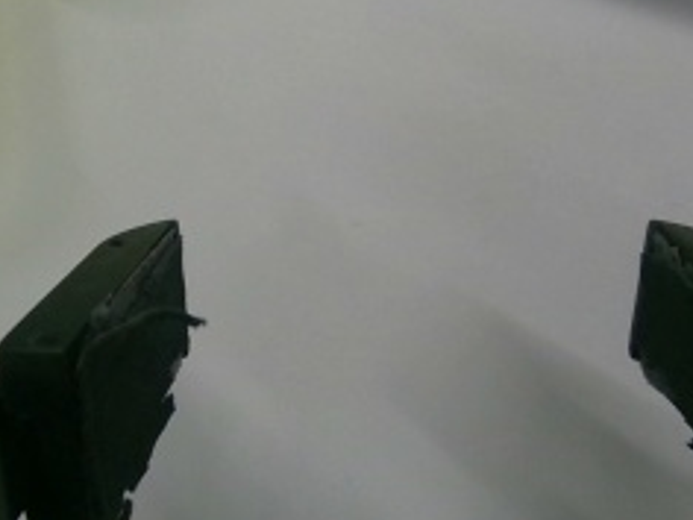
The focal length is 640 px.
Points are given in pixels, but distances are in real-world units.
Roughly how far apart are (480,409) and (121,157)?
12.5 centimetres

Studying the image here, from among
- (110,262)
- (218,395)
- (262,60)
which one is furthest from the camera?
(262,60)

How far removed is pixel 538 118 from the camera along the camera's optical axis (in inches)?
6.38

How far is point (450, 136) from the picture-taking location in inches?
6.53

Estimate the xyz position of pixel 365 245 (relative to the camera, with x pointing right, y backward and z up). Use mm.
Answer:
(5, -158, 4)

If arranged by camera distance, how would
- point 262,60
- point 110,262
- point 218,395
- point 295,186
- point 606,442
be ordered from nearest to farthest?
1. point 110,262
2. point 606,442
3. point 218,395
4. point 295,186
5. point 262,60

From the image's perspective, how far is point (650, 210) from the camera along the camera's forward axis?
145 mm

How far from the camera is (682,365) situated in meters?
0.084

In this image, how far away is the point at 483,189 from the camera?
157mm

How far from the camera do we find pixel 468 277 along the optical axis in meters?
0.148

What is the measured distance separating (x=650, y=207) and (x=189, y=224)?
11.6cm

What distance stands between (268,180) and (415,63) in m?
0.054

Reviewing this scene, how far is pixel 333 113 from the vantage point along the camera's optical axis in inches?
7.01

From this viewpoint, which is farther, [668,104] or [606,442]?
[668,104]

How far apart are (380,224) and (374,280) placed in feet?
0.050

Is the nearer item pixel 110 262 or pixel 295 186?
pixel 110 262

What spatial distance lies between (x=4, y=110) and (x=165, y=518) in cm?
14.6

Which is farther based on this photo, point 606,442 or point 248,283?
point 248,283

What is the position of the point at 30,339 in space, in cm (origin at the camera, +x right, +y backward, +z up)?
(-3.3, -6.7, -0.8)

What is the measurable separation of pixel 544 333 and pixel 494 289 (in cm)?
1.5

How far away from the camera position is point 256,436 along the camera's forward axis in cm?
14.4

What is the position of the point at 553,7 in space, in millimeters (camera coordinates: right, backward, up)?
(59, -177, 72)

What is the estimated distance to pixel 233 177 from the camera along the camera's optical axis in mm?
176
